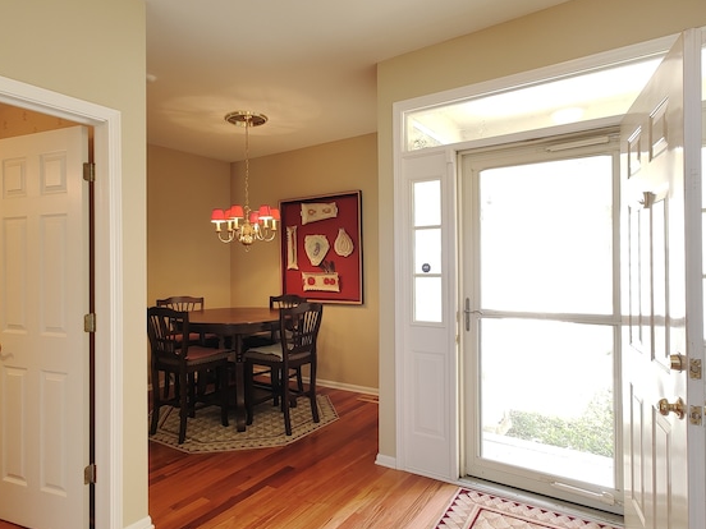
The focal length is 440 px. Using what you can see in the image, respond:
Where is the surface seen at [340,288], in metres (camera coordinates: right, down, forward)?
(-0.14, 0.28, 4.99)

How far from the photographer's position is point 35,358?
2.21 meters

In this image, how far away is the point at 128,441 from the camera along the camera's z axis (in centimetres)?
216

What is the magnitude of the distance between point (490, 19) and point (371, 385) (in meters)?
3.56

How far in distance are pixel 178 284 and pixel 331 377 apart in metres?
2.16

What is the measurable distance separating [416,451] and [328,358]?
237cm

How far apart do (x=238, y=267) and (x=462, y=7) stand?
4.28 meters

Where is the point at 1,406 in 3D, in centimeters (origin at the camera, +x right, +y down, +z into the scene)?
(-186, 76, 230)

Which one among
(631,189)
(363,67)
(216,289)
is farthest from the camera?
(216,289)

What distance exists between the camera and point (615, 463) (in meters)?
2.35

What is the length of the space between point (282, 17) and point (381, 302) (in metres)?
1.85

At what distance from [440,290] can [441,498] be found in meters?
1.25

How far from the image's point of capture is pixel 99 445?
6.87ft

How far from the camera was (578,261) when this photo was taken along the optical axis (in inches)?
99.1

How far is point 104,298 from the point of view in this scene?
2107 millimetres

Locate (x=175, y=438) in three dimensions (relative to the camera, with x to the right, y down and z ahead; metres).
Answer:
(-1.41, 1.40, 3.45)

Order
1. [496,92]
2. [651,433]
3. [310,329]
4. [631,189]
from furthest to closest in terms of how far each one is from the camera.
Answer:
1. [310,329]
2. [496,92]
3. [631,189]
4. [651,433]

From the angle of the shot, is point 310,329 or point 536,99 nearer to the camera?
point 536,99

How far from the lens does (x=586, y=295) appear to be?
2481 millimetres

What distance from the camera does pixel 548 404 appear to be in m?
2.64

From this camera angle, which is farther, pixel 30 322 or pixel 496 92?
pixel 496 92

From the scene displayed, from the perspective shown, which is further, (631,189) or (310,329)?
(310,329)

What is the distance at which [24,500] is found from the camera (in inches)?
87.7
